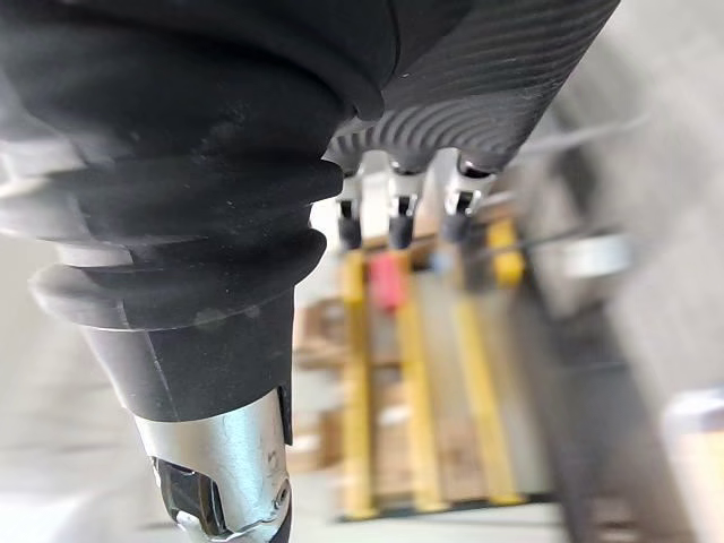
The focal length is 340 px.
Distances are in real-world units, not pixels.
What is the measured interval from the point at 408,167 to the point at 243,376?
0.099m

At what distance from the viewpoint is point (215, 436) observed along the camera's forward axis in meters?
0.113

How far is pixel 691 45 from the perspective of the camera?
84.0cm

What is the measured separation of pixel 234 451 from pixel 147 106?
11.1cm

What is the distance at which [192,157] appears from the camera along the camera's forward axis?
5.2 centimetres

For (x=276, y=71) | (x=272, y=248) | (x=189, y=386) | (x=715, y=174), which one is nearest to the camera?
(x=276, y=71)

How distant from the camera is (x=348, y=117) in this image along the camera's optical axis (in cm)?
6.9

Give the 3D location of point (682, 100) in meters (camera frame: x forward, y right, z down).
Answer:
(0.902, 0.889, -0.501)

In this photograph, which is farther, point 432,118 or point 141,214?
point 432,118

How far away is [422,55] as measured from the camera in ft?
0.242

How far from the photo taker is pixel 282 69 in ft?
0.170

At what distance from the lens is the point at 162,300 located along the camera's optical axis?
0.064 metres

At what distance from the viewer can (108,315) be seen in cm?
6.3

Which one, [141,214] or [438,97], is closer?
[141,214]

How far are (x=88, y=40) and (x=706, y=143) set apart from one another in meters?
1.293

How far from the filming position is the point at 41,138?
0.045 meters

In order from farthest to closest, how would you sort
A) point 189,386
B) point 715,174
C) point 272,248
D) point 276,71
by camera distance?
point 715,174
point 189,386
point 272,248
point 276,71

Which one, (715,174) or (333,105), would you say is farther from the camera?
(715,174)

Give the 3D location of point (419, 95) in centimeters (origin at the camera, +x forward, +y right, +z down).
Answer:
(8.7, 1.7, -4.8)

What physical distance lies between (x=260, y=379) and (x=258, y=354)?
0.060 feet

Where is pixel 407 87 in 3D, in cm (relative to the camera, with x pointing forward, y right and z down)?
(8.4, 1.3, -4.9)

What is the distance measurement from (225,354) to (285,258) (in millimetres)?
31

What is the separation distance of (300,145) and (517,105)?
0.070m
